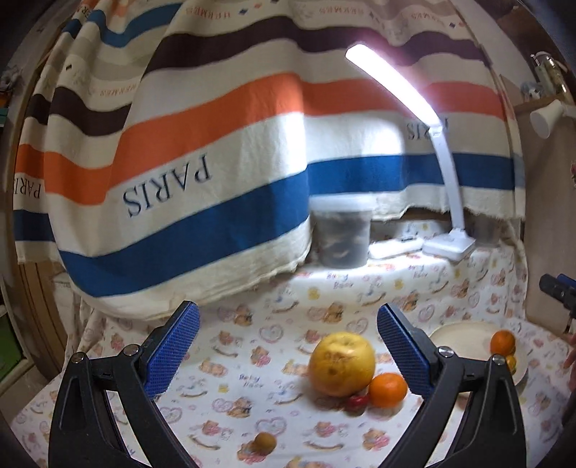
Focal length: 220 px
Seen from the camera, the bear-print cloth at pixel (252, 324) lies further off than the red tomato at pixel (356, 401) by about 10.8cm.
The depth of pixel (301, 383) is 26.3cm.
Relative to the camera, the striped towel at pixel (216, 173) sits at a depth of 24.7cm.
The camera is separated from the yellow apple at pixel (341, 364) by 21.7cm.
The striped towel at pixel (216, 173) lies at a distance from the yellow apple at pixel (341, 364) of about 26.6cm.
